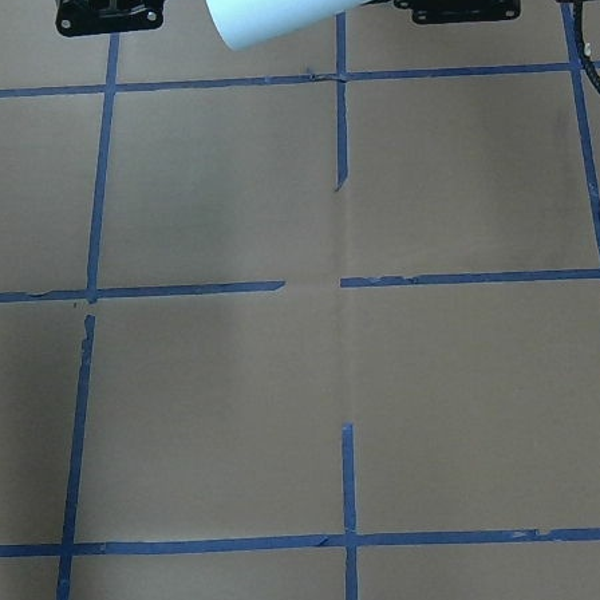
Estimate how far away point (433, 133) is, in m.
0.948
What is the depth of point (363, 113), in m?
0.964
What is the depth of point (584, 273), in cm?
87.5
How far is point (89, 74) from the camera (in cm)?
100.2
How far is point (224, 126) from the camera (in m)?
0.970
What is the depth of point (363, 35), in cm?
100.0
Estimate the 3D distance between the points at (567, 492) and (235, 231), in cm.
39.3
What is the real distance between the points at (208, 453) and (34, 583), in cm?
18.0
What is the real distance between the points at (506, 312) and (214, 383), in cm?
27.7
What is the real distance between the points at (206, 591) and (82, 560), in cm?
11.1
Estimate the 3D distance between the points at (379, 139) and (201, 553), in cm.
43.8
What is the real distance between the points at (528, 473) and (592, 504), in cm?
5.8
